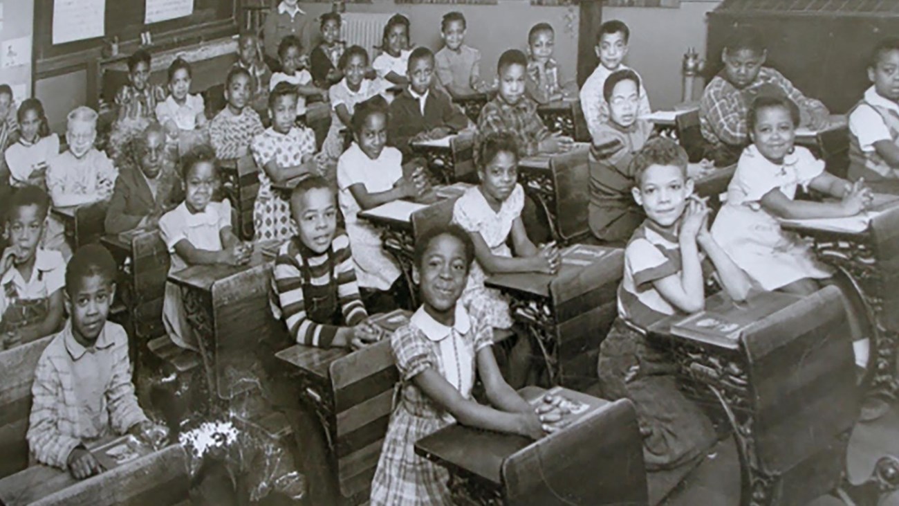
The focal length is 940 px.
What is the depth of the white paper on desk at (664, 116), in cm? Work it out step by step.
Endpoints: (640, 117), (687, 111)
Real size ≈ 16.4 cm
Size in pixels = sqrt((687 - 640)^2 + (117 - 111)^2) = 47 px
Depth = focal length * real size / size in pixels = 940 * 16.4 / 47 = 328.0 cm
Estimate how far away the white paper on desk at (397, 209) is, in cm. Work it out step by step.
Endpoints: (360, 214), (427, 206)
Real size ≈ 17.7 cm
Size in pixels = sqrt((427 - 360)^2 + (214 - 206)^2) = 67 px
Depth = focal length * real size / size in pixels = 940 * 17.7 / 67 = 248.3 cm
